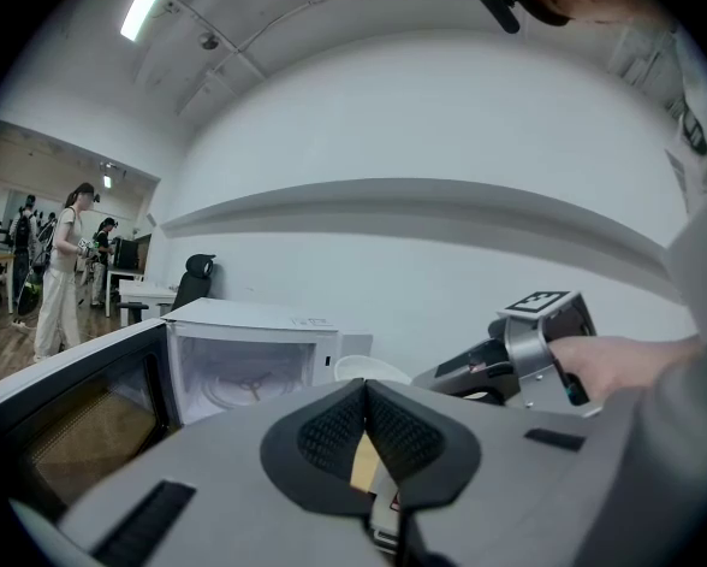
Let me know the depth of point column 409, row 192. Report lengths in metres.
0.636

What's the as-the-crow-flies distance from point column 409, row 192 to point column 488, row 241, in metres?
0.357

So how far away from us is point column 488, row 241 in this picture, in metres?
0.575

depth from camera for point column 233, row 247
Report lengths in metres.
1.167

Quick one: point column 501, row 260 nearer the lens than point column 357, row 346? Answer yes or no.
no

